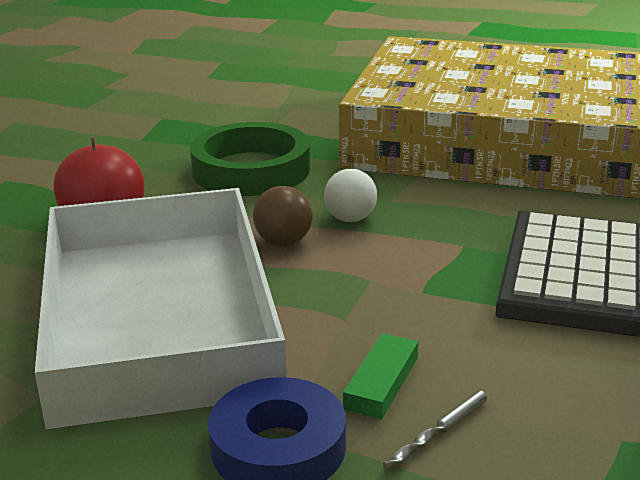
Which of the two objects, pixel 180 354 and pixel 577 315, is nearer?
pixel 180 354

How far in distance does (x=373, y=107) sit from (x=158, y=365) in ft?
1.11

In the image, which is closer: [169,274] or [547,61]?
[169,274]

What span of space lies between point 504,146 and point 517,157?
0.01 m

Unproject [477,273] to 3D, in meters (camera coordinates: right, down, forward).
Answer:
(0.107, 0.023, 0.658)

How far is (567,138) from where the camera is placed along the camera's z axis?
0.75 metres

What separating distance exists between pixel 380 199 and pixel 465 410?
0.27m

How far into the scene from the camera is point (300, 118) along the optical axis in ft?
3.00

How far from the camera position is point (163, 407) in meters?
0.53

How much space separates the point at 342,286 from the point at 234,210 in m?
0.11

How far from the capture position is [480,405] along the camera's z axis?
0.53 metres

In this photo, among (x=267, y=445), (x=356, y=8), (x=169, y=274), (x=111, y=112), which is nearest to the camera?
(x=267, y=445)

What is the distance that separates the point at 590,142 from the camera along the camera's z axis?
74.3 cm

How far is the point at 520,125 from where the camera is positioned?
2.466 feet

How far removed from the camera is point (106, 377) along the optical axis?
20.23 inches

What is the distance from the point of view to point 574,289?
0.61m

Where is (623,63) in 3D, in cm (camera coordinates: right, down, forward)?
(27.1, -15.8, 86.2)
